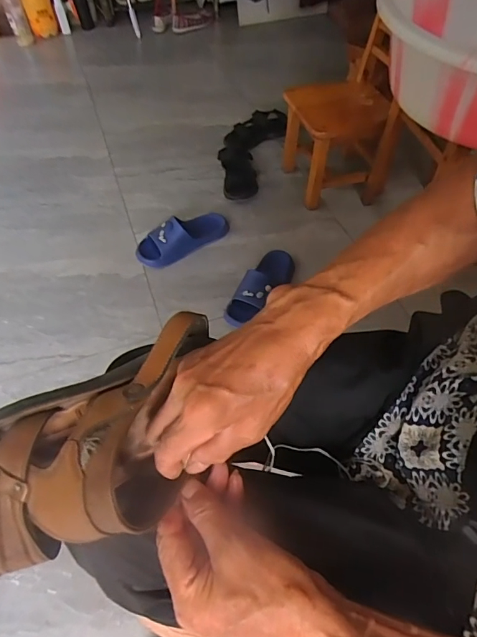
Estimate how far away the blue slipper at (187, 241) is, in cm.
121.6
